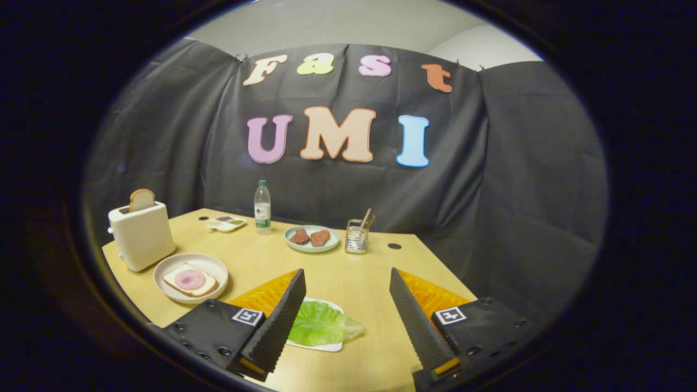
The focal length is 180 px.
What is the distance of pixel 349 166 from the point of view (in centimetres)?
89.7

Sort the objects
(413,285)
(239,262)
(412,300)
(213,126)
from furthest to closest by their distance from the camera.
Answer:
(213,126) → (239,262) → (413,285) → (412,300)

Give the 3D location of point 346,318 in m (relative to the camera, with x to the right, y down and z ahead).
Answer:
(-0.013, 0.240, 0.260)

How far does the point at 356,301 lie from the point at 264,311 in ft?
1.102

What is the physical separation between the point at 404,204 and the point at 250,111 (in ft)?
3.719

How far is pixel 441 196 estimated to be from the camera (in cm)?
88.2

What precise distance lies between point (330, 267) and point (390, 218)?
513mm

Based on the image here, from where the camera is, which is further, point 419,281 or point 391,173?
point 391,173

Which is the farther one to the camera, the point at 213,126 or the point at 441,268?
the point at 213,126

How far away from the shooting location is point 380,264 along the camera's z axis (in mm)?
527

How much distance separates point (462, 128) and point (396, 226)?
759 millimetres

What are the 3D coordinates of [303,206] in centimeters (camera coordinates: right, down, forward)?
(-27.1, 2.2, 94.7)

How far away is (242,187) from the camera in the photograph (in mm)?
922

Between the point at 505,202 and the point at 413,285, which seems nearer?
the point at 413,285

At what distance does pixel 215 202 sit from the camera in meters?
0.907

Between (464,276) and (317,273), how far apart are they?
93.7 centimetres

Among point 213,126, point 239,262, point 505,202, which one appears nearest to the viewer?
point 239,262

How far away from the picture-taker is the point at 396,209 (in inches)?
35.81

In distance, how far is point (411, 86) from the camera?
792 mm

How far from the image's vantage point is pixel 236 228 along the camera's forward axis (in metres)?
0.654

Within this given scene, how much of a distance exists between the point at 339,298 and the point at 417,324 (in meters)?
0.342

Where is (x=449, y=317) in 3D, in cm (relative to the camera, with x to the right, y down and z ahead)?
(4.7, 6.5, 6.0)

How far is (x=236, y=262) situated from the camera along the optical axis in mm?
425
